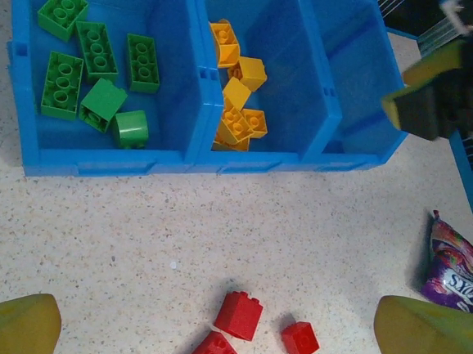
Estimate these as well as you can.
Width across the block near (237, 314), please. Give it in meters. 0.042 meters
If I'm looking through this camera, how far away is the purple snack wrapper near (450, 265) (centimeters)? 49.3 centimeters
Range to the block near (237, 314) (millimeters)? 328 millimeters
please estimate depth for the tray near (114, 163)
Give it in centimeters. 29.1 centimeters
